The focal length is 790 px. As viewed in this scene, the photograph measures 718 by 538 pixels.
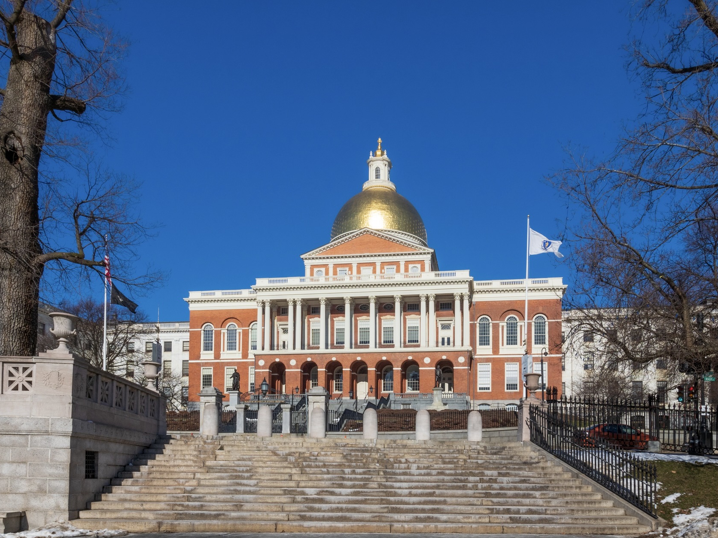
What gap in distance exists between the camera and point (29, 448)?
1491 centimetres

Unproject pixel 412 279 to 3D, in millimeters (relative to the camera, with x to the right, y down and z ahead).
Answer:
(5348, 1015, 78796)

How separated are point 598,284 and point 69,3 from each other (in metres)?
13.2

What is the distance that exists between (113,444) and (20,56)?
8.64 metres

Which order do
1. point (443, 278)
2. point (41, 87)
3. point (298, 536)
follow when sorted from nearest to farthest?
point (298, 536), point (41, 87), point (443, 278)

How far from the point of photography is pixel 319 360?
78.6m

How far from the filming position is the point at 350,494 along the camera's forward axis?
17104 mm

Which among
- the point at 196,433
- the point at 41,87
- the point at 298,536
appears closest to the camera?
the point at 298,536

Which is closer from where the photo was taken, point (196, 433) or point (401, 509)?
point (401, 509)

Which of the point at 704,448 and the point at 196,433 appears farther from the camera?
the point at 196,433

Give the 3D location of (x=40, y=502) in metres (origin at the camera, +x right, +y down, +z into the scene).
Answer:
(-6.05, 4.43, 14.86)

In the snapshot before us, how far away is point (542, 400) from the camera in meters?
22.3

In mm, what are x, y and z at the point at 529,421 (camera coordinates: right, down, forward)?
(4640, 4163, 21415)

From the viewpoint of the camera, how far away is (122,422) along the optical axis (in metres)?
18.3

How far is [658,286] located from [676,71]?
4.71 m

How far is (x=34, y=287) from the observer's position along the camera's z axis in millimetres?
16595

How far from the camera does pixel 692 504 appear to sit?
622 inches

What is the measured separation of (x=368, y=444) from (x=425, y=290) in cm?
5786

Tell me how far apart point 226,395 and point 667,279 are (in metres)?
63.6

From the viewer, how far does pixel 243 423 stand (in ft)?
93.4

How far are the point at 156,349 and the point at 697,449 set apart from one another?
1966 centimetres

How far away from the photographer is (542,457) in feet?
64.5
